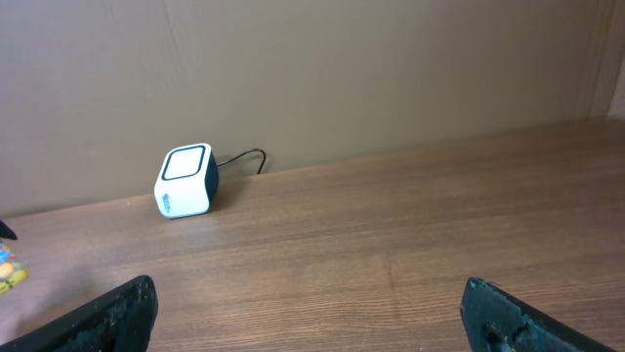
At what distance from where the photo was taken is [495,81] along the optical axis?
0.57m

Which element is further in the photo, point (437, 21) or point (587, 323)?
point (437, 21)

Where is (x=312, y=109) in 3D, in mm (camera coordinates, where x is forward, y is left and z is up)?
(602, -5, 125)

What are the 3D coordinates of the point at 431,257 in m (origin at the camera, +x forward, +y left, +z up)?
(0.351, -0.135, -0.092)

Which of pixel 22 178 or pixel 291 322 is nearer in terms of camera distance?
pixel 291 322

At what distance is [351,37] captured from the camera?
544 mm

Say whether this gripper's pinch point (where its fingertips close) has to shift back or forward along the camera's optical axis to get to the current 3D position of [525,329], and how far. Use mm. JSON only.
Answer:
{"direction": "back", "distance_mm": 27}

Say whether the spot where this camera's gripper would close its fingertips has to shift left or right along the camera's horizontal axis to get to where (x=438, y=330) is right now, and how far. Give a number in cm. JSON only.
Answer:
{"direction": "right", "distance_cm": 11.3}

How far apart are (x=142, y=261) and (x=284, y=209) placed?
218 mm

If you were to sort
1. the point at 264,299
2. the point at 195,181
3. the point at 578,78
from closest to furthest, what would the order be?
the point at 264,299 → the point at 195,181 → the point at 578,78

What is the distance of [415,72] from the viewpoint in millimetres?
569

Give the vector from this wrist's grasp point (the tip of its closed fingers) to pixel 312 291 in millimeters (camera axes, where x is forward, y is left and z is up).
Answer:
(244, -3, -90)

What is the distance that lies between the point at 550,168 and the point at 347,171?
31.1 cm

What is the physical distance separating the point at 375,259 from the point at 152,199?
1.556ft

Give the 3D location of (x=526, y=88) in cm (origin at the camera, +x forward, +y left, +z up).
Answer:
(57.8, -40.0, 15.9)

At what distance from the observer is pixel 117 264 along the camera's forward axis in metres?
0.45

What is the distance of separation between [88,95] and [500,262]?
715 mm

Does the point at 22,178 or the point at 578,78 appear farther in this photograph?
the point at 22,178

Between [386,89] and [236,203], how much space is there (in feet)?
1.12

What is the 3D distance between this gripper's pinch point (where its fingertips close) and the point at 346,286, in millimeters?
260

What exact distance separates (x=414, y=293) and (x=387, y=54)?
411 mm

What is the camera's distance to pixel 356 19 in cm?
53.2

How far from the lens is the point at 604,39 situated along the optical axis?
539 millimetres

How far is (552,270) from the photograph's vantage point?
1.004 feet

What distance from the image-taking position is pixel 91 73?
57.6cm

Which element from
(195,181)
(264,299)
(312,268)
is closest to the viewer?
(264,299)

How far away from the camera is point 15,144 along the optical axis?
0.64 metres
